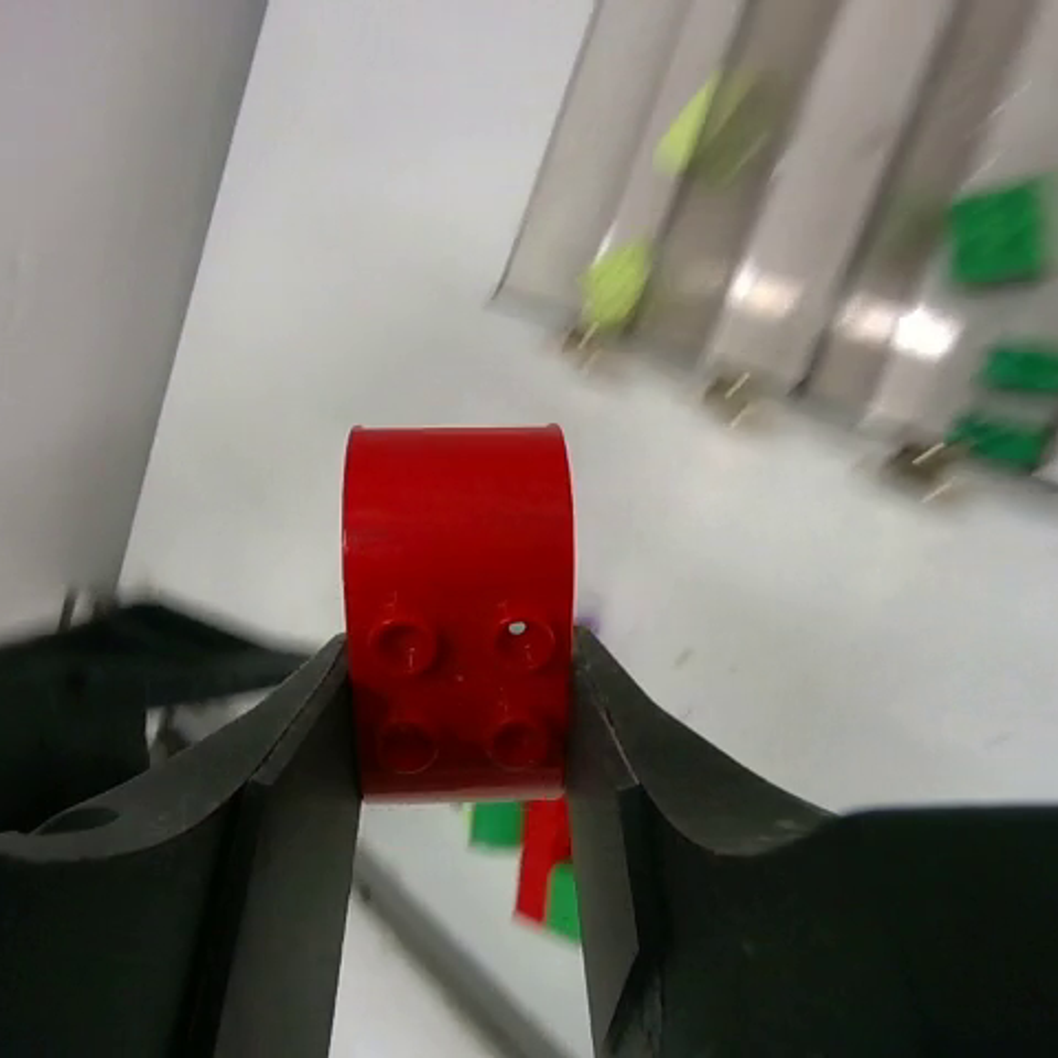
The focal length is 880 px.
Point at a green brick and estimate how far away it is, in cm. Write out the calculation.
Pixel: (1001, 225)
Endpoints: (998, 187), (1002, 282)
Span in pixels = √((1002 − 998)² + (282 − 187)²) = 95 px
Physical span ≈ 3.3 cm
Depth = focal length × physical span / span in pixels = 880 × 3.3 / 95 = 30.6 cm
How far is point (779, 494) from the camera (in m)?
0.37
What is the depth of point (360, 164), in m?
0.58
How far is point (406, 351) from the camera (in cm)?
53.6
